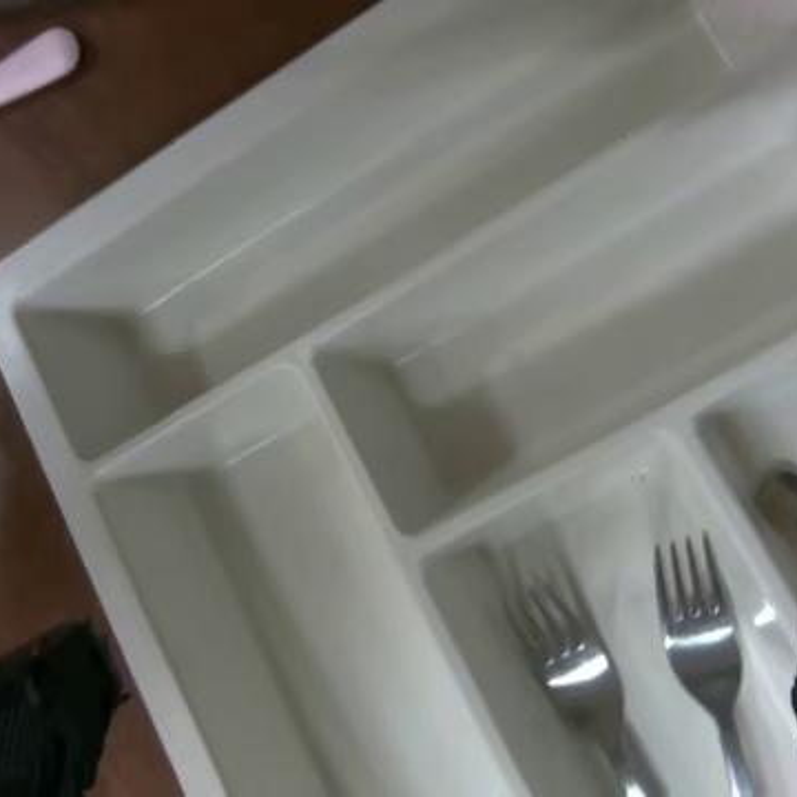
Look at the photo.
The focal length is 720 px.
the utensil seen at column 43, row 63 left/right of gripper: Left.
gripper lateral delta to the fork seen at column 698, row 629: 9 cm right.
fingers-to-utensil seen at column 43, row 63 vertical offset, tool frame: 7 cm up.
forward gap from the jaw tips along the gripper's axis to the fork seen at column 698, row 629: 13 cm.
